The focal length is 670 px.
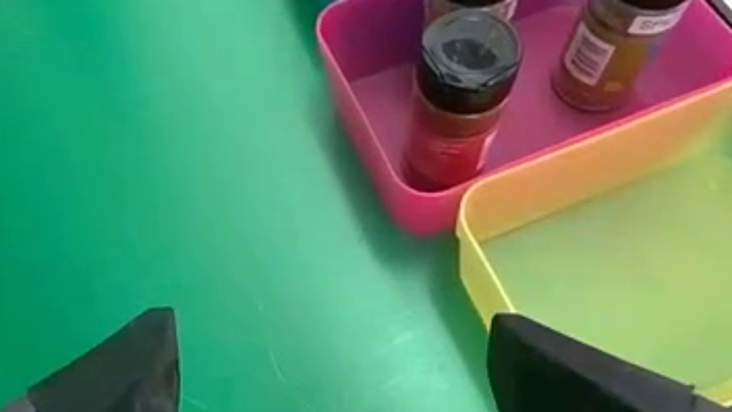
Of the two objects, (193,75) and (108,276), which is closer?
(108,276)

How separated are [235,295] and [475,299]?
12.7 cm

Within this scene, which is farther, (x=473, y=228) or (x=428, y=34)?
(x=473, y=228)

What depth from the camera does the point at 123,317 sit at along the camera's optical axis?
0.356 meters

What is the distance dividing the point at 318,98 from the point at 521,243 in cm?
15.0

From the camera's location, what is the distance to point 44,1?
456mm

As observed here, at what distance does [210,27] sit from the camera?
1.463 feet

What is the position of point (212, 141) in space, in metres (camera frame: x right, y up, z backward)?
(-0.095, 0.039, -0.407)

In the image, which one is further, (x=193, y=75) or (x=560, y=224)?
(x=193, y=75)

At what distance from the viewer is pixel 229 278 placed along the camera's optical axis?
368 mm

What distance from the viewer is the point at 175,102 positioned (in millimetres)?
419

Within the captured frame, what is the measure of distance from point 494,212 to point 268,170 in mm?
134

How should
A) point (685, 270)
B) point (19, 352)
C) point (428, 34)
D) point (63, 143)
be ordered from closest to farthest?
point (428, 34), point (19, 352), point (685, 270), point (63, 143)

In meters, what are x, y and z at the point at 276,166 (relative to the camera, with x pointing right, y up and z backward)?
(-0.054, 0.023, -0.400)

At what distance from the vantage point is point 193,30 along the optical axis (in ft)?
1.460

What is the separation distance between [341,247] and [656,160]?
174 mm

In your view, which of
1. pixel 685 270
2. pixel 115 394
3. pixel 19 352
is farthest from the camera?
pixel 685 270

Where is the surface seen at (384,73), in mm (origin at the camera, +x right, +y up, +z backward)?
(10, 82, -423)

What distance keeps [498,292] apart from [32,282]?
255 mm

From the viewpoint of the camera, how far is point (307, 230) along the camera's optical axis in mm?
382

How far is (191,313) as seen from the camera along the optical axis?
0.358m

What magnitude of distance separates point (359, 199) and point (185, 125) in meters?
0.120

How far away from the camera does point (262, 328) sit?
355 mm
